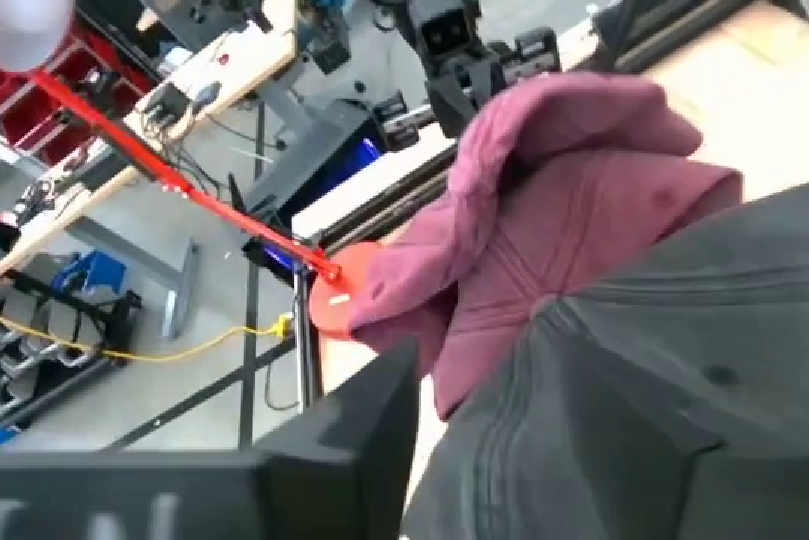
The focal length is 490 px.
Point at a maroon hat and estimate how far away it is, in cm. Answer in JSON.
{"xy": [574, 185], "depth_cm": 21.5}
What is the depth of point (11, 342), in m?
2.404
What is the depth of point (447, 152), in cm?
72.3
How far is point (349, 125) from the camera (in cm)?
132.7
